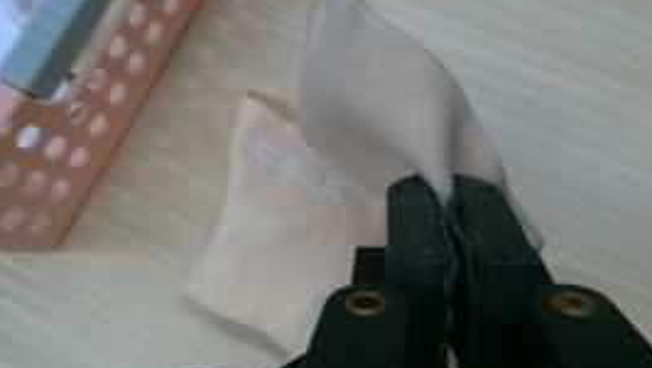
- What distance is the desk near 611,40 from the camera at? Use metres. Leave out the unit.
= 0.229
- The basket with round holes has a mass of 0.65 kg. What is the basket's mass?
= 0.65 kg
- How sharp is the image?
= Slightly blurry and soft
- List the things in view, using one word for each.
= gripper, fabric, basket, table
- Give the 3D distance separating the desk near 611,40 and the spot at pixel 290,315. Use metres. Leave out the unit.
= 0.187
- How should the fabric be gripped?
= Gently, without pulling or snagging it
